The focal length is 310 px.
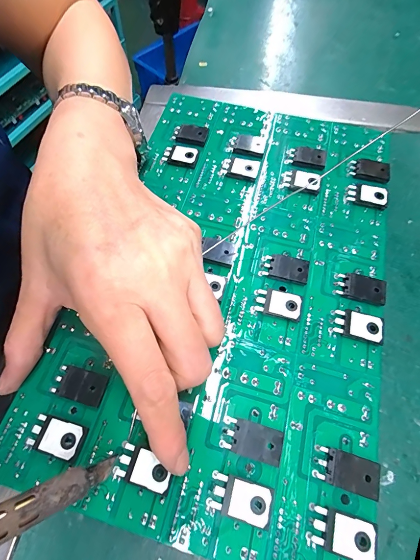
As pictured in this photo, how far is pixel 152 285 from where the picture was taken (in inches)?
4.85

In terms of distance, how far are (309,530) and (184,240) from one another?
0.14 meters

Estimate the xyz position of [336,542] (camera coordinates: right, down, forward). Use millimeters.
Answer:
(52, 109, 127)

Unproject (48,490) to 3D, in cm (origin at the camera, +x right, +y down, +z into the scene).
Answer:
(-5.9, 7.7, 10.8)

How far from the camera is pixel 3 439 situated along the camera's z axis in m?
0.14

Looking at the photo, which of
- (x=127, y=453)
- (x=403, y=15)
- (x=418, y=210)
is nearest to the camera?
(x=127, y=453)

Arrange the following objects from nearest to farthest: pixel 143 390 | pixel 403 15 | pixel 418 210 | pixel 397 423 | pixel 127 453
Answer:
pixel 143 390, pixel 127 453, pixel 397 423, pixel 418 210, pixel 403 15

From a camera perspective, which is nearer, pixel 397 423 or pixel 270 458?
pixel 270 458

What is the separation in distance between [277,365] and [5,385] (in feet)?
0.45

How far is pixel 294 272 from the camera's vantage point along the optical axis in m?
0.18

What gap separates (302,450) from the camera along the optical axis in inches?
5.75

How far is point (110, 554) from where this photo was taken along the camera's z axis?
14.6cm

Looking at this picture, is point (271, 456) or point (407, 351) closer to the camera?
point (271, 456)

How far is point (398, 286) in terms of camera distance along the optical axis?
21.8cm

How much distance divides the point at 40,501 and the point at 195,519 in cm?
6.4

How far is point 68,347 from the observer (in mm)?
161

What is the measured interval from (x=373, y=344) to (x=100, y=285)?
144 mm

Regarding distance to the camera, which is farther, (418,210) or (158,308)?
(418,210)

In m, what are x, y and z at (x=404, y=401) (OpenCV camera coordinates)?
(0.113, 0.072, 0.184)

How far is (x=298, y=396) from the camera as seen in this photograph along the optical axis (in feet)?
0.52

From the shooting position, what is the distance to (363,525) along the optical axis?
130 millimetres

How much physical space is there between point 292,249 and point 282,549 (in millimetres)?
150

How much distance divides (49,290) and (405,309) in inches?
8.58
